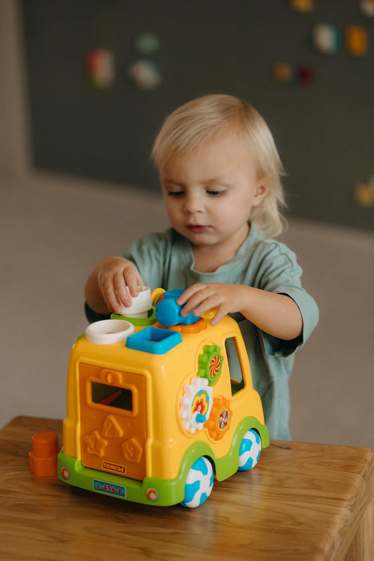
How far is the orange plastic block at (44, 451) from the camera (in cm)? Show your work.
Endpoints: (43, 431), (43, 476)
Real span ≈ 6.1 cm
Apparent span = 476 - 431 = 45 px
Focal length ≈ 1230 px
Distance from the camera = focal length · real span / apparent span = 1230 · 6.1 / 45 = 166.7 cm
